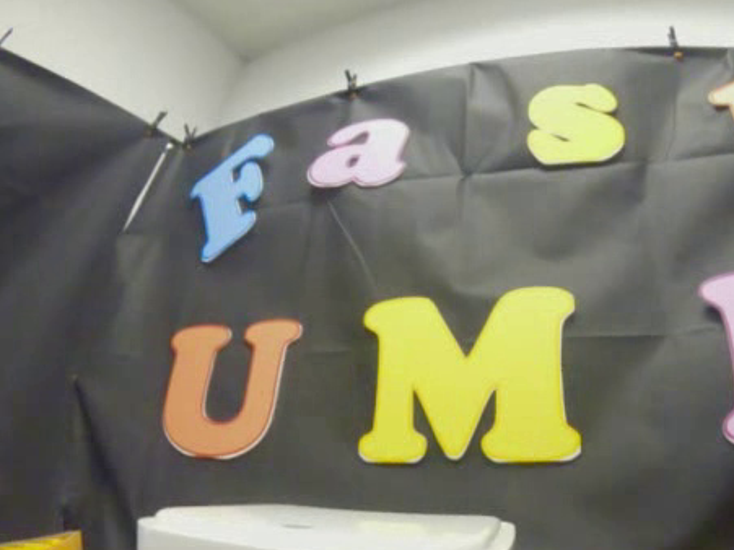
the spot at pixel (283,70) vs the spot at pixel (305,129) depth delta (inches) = 29.9
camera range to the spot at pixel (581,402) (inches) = 26.6
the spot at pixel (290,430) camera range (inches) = 33.9
